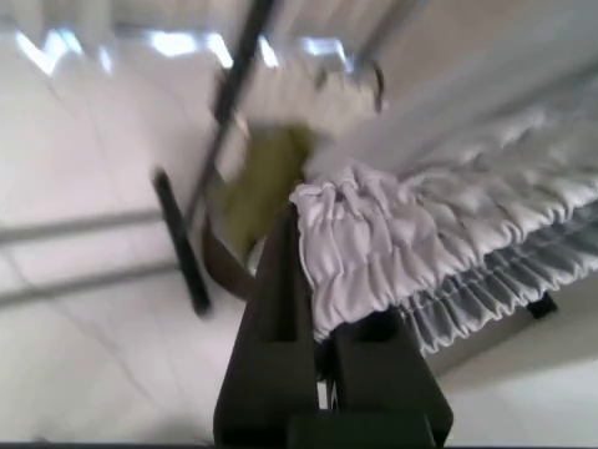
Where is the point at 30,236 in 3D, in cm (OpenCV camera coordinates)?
(-59.0, 2.6, 84.1)

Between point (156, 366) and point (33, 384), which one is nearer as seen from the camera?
point (33, 384)

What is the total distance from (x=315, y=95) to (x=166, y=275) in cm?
52.7

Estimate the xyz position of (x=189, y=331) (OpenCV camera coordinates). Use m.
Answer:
(-0.246, 0.241, 0.893)

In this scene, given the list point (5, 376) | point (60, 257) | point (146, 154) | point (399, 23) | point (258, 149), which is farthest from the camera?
point (399, 23)

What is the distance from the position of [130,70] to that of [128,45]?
110 millimetres

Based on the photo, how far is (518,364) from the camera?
0.760 metres

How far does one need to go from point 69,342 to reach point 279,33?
1232mm

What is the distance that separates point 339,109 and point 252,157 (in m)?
0.337

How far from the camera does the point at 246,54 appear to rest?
1.794 feet

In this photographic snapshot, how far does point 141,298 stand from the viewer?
0.880m

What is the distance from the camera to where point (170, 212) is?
985 millimetres

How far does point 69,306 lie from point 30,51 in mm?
761

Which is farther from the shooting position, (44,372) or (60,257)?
(60,257)

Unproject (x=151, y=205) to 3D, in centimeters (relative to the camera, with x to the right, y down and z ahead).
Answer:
(-37.7, -4.9, 100.5)

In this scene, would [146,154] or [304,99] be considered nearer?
[304,99]

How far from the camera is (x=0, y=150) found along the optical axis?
2.984 feet

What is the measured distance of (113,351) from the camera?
806mm

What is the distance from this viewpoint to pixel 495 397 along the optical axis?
71.5 centimetres

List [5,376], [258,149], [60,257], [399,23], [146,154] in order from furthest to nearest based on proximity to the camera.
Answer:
[399,23] > [146,154] > [60,257] > [5,376] > [258,149]

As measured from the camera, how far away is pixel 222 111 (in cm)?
62.7

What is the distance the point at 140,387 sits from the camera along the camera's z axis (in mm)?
794

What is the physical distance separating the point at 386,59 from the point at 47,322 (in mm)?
1308
